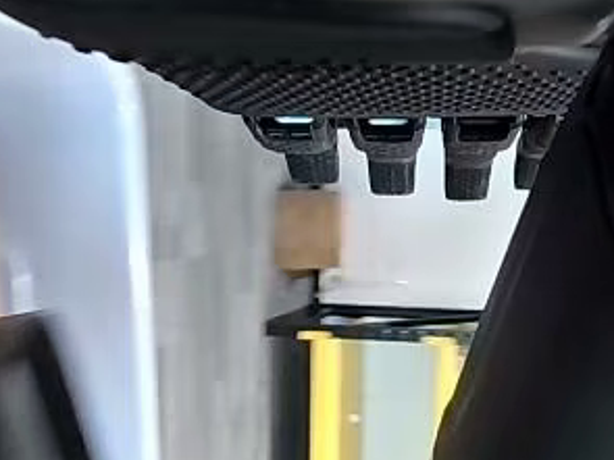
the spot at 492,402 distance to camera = 8.1 cm.
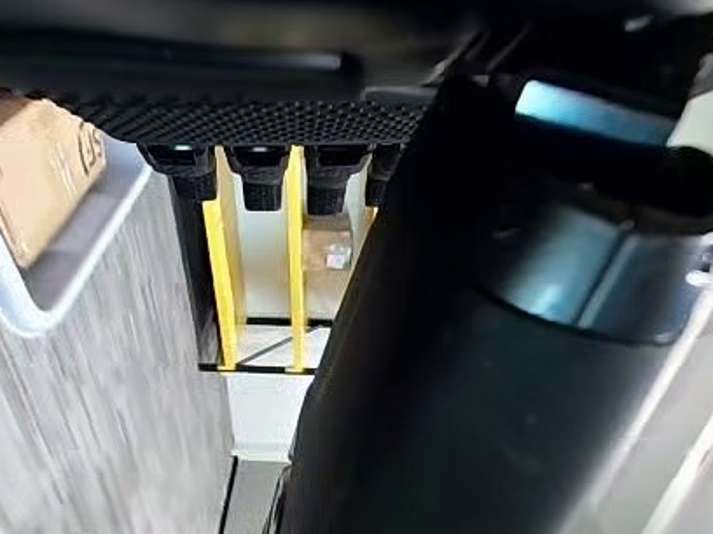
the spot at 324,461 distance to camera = 9.2 cm.
